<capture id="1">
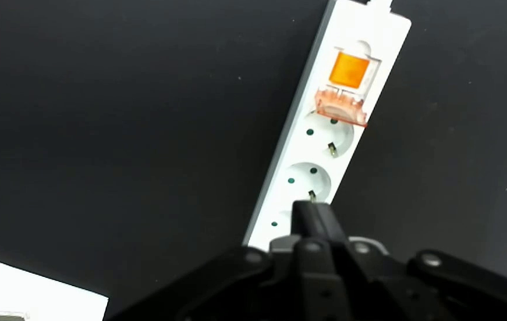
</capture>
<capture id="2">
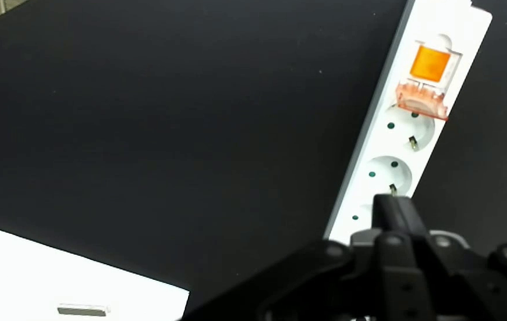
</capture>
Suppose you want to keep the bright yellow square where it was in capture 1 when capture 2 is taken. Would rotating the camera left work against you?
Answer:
Yes
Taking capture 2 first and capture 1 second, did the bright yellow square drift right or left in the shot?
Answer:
Left
